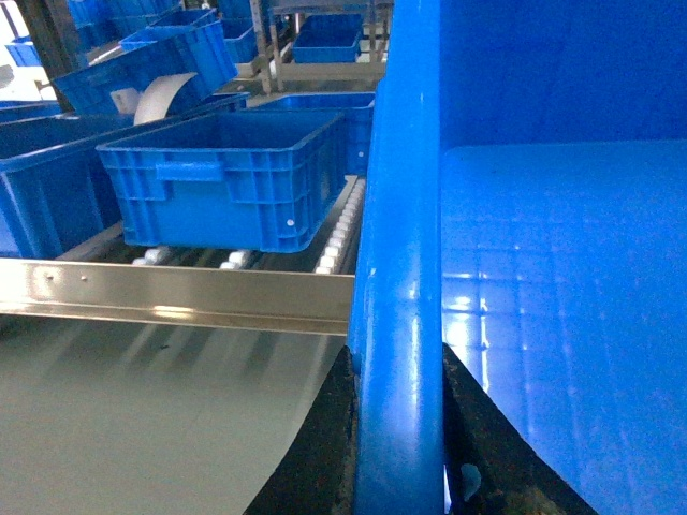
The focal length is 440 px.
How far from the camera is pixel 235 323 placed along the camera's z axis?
2.073ft

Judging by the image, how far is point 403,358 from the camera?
84 mm

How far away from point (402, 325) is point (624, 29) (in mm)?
232

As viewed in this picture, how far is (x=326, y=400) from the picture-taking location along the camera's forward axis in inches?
3.02

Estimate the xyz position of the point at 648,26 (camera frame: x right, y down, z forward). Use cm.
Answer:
(15.0, -12.3, 22.1)

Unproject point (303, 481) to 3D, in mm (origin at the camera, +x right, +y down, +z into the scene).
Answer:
(-7, 31, 64)

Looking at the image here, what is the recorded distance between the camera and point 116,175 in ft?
2.149

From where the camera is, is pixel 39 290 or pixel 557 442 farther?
pixel 39 290

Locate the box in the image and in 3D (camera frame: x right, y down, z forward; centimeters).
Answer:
(558, 323), at (11.4, 3.1, 24.1)

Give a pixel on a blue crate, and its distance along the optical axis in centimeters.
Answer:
(220, 177), 61.2 centimeters

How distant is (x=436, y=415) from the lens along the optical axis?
0.078 metres

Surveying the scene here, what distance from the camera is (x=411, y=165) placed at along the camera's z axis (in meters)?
0.107

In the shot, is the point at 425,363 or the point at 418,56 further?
the point at 418,56

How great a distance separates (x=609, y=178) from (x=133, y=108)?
1.042m

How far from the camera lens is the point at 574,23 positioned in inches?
8.85

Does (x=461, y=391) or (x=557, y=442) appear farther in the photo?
(x=557, y=442)

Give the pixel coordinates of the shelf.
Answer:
(184, 295)

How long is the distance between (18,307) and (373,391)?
780 millimetres

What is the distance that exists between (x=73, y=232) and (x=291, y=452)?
30.42 inches

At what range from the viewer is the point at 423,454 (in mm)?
72
